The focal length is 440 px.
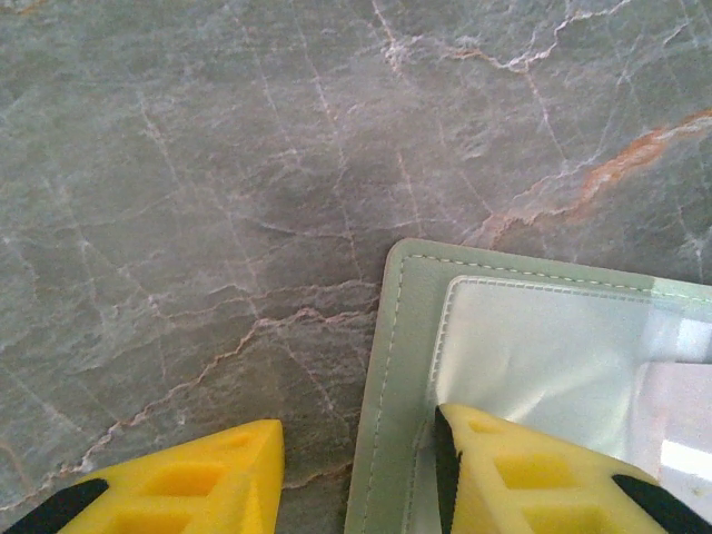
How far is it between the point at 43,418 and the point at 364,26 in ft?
0.344

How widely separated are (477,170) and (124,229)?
0.242 feet

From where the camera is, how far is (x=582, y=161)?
0.305ft

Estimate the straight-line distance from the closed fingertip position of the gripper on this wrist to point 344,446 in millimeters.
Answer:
7

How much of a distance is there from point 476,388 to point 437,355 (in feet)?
0.037

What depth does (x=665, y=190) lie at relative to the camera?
3.74 inches

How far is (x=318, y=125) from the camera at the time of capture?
0.289 feet

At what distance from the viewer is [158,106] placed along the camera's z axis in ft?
0.280

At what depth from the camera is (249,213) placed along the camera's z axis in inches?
3.51

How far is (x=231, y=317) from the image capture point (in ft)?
0.301

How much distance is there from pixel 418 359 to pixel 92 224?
72 mm

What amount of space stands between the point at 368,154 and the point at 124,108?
49 millimetres

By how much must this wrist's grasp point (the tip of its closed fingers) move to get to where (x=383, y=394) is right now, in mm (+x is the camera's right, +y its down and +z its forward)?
(6, -7, 1)

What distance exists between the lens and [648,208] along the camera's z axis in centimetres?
9.5

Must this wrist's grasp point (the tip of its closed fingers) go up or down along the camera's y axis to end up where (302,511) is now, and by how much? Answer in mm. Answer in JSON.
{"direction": "down", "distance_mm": 20}

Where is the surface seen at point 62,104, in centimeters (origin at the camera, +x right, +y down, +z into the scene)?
(-5.6, -3.2, 8.4)

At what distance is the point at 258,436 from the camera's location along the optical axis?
0.079 meters

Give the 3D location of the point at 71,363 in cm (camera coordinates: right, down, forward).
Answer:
(-5.8, 2.0, 9.0)

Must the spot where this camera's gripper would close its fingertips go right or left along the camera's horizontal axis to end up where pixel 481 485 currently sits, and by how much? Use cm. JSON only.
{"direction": "right", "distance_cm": 1.7}

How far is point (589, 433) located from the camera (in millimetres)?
96

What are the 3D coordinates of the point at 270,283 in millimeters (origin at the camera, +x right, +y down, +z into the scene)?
(-17, 3, 91)

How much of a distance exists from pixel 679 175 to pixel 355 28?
77 mm
